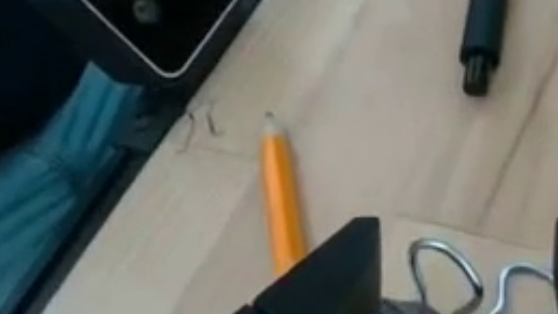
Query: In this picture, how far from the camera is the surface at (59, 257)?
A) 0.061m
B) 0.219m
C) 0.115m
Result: B
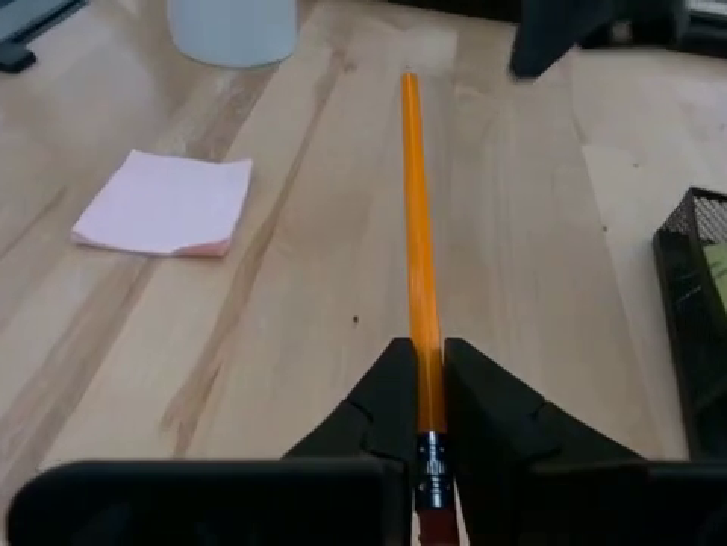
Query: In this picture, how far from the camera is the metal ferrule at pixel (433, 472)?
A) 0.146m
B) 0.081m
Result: B
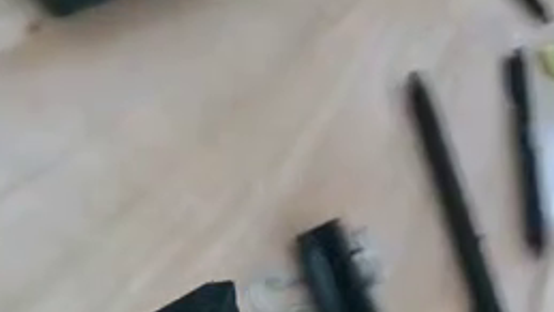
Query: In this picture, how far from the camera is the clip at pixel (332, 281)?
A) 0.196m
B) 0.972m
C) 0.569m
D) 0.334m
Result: A
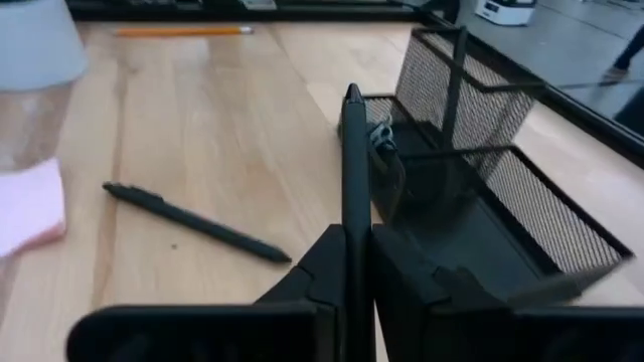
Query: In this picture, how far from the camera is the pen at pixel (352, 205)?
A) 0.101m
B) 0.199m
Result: A
